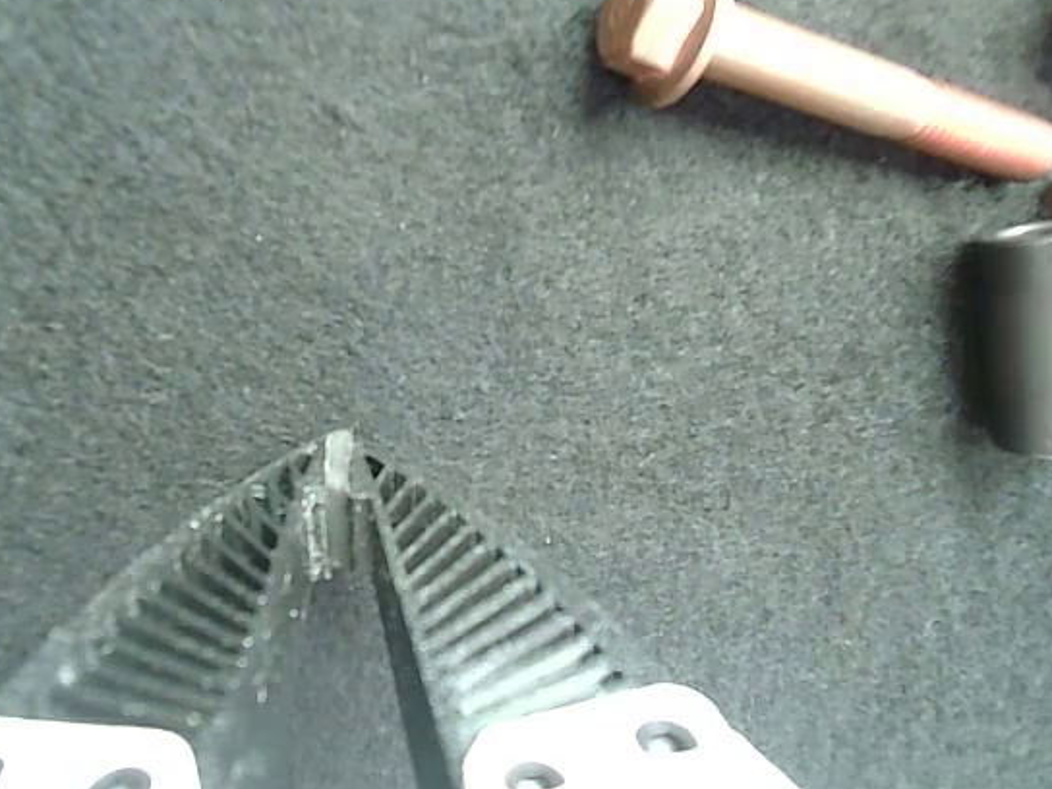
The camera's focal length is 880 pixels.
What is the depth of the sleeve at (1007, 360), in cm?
16.4
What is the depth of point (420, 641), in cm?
9.0
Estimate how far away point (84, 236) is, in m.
0.135
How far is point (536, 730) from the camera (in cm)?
7.7
